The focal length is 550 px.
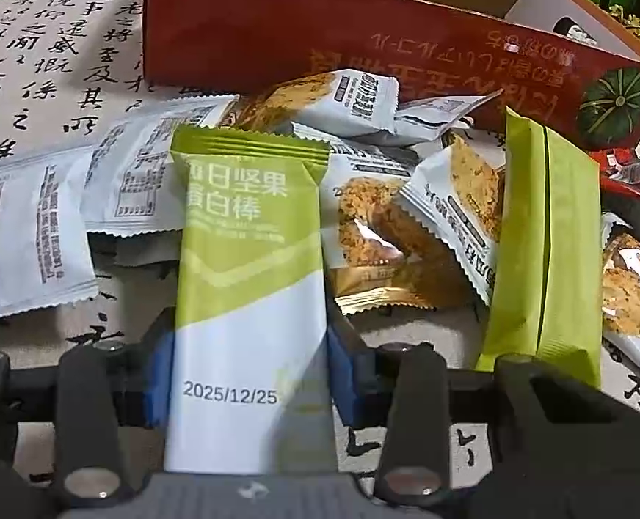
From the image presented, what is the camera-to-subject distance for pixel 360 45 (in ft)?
0.88

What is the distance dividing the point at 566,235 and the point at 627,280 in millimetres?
57

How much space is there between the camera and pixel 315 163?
0.19 metres

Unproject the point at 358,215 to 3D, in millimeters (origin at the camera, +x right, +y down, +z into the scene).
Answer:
(14, -15, 195)

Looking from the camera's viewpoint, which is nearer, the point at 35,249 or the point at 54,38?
the point at 35,249

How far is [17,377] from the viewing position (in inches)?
3.50

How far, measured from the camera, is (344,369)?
0.12 m

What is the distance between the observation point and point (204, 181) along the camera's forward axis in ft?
0.54

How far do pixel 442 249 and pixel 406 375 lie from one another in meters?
0.11

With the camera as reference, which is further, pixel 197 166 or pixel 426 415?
pixel 197 166

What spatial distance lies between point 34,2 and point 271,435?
1.231ft

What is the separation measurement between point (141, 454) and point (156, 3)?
21.3cm

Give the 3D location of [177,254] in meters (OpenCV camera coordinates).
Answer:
(-0.050, -0.001, 0.187)

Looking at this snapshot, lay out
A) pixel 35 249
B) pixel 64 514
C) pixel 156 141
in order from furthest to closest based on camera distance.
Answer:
pixel 156 141 > pixel 35 249 > pixel 64 514

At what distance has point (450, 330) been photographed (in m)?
0.20

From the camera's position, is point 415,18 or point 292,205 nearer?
point 292,205

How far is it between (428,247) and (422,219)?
0.01m

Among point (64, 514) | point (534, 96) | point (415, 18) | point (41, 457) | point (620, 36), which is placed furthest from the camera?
point (620, 36)

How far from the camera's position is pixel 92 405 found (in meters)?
0.08

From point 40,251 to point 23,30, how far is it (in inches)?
9.24

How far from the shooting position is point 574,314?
0.564ft

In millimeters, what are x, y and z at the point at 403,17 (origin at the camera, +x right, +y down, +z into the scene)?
(45, -121, 257)

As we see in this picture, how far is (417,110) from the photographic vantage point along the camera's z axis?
0.24m
